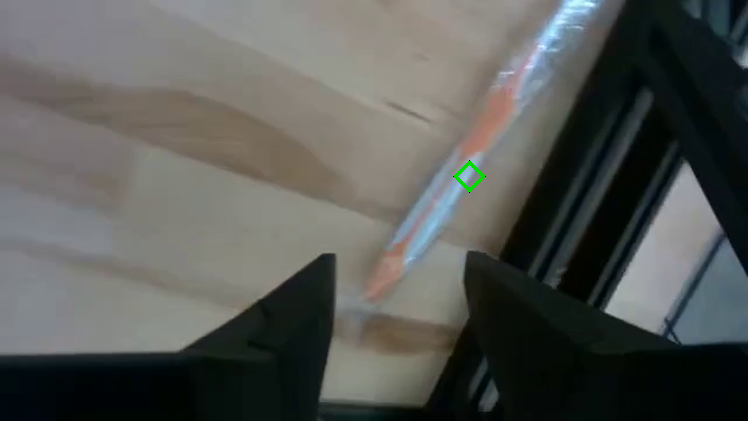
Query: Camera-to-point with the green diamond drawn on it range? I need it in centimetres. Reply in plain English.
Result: About 18.5 centimeters.
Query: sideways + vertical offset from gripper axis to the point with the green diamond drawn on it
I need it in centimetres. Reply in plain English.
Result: Correction is 3.6 centimeters to the right and 0.5 centimeters up.
